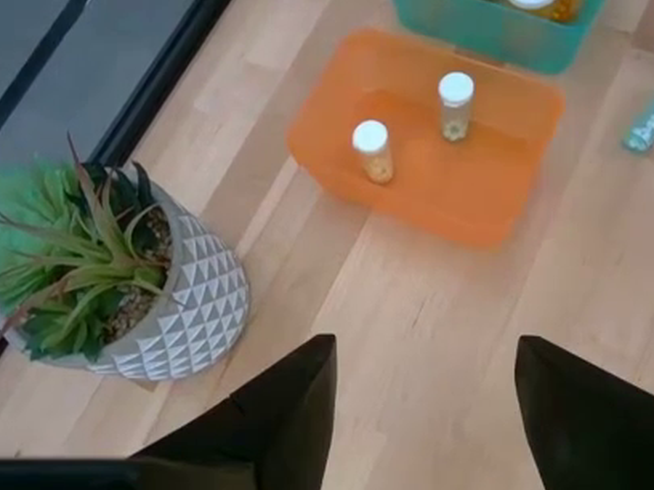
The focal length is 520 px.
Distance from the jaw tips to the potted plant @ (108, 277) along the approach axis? 17.8 centimeters
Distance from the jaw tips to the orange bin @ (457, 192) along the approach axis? 34.3 centimeters
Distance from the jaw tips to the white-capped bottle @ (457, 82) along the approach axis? 32.8 centimeters
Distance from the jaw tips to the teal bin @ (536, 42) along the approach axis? 37.7 centimeters
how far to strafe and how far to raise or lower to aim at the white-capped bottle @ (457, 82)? 5.0 centimeters to the right, 6.0 centimeters up
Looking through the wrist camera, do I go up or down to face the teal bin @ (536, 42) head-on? up
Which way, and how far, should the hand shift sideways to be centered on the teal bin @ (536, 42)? 12.1 centimeters to the right
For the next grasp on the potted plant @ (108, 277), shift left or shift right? left
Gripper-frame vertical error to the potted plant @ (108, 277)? 4.5 centimeters down
